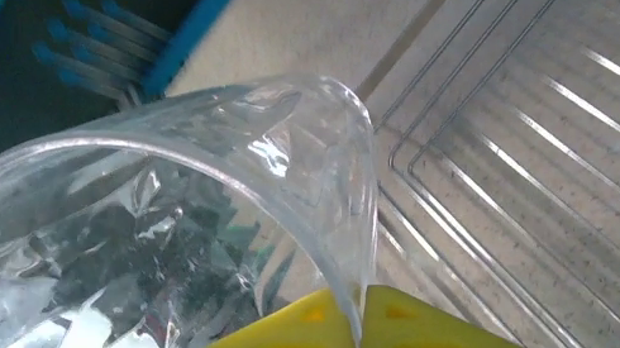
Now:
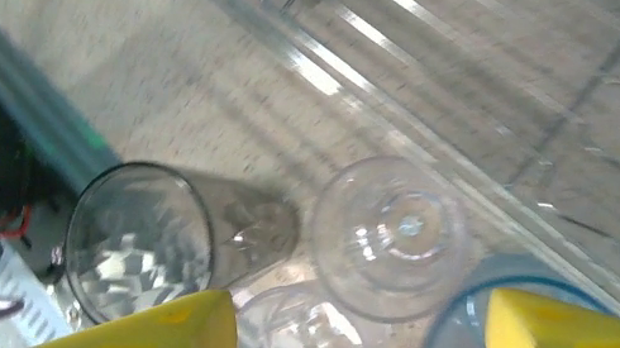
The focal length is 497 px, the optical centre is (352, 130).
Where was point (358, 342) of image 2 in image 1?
out of view
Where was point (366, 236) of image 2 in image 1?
out of view
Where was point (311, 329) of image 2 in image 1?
out of view
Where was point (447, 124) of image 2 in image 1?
[559, 291]
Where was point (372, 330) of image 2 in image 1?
out of view
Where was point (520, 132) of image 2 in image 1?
out of view
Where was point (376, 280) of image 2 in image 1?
out of view
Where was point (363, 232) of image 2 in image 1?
out of view
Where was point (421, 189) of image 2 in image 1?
out of view
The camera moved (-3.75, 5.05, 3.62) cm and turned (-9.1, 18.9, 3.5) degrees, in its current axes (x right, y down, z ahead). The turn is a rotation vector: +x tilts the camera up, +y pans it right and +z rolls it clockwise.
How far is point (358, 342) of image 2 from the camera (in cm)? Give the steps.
Same point in image 1: out of view, so can't triangulate
Estimated depth ~ 33.4 cm
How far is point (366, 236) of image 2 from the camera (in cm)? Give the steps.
Same point in image 1: out of view, so can't triangulate
Estimated depth ~ 34.1 cm
